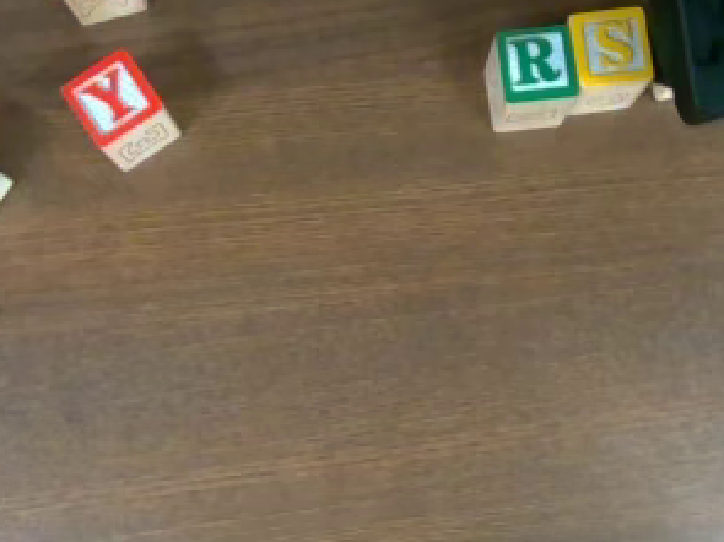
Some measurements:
Q1. If a crop box centered on the yellow-faced wooden cube located at x=612, y=52 were slid until it was centered on the red-edged cube located at x=111, y=96, would it slide left or right?
A1. Left.

Q2. Which way would a fan aimed from the yellow-faced wooden cube located at x=612, y=52 at the red-edged cube located at x=111, y=96 push the air, right or left as seen by the camera?
A2. Left.

